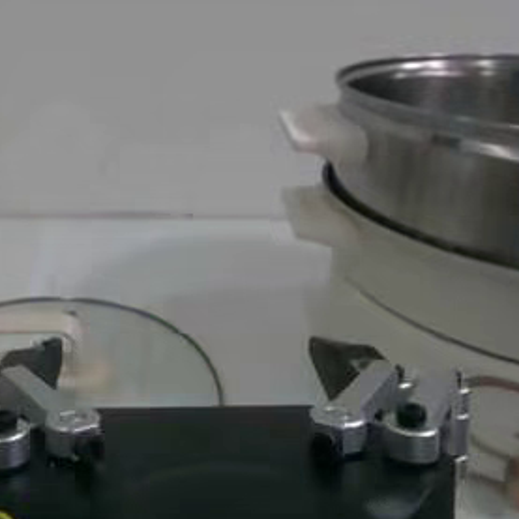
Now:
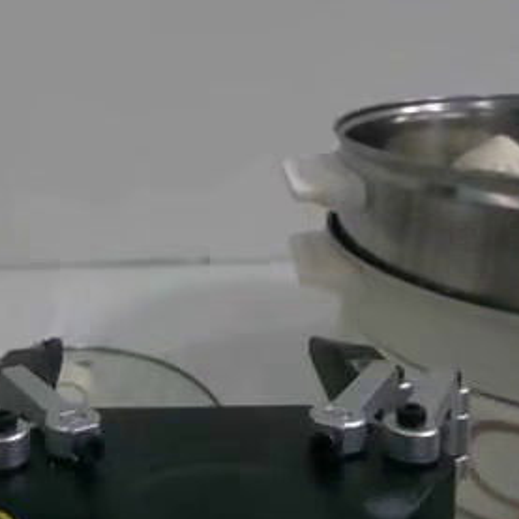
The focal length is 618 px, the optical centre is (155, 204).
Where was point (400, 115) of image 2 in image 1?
[400, 71]
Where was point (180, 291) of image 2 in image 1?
[166, 244]
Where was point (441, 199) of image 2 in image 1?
[443, 150]
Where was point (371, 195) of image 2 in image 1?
[373, 146]
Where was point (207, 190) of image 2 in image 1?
[195, 142]
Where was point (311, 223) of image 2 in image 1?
[307, 177]
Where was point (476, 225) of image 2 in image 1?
[478, 179]
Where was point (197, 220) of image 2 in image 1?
[184, 173]
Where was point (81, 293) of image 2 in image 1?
[64, 244]
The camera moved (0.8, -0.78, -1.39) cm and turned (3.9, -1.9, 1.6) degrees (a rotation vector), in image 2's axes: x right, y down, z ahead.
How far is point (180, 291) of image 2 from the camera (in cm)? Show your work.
In image 1: (166, 244)
Lens distortion: small
Without the rotation = (166, 244) rotated by (-3.9, 1.9, -1.6) degrees = (188, 286)
Disparity in x = 188 - 180 = 8 px, too small to triangulate
Estimated depth ≈ 70.2 cm
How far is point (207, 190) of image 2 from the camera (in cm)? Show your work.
In image 1: (195, 142)
Lens distortion: small
Without the rotation = (195, 142) rotated by (-3.9, 1.9, -1.6) degrees = (214, 183)
Disparity in x = 214 - 207 = 7 px, too small to triangulate
Estimated depth ≈ 74.7 cm
